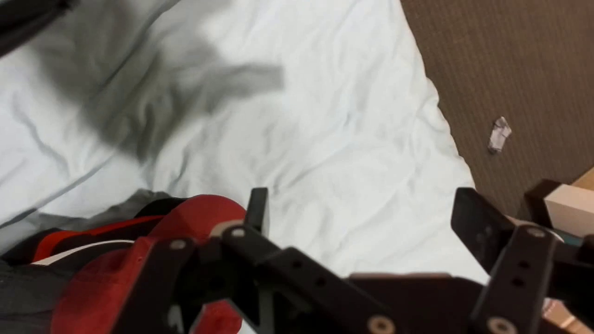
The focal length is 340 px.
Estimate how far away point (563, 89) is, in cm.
170.3
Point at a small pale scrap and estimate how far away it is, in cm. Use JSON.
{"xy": [500, 136], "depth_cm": 163.7}
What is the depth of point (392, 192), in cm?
55.6
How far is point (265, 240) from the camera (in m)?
0.112
